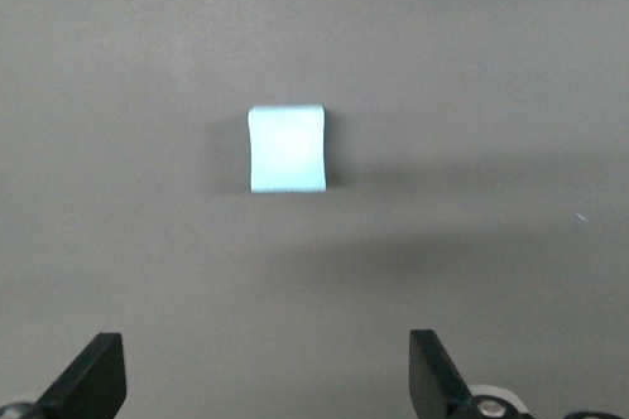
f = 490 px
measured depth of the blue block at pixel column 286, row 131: 14.7 inches
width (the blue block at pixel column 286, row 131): 2.1 inches
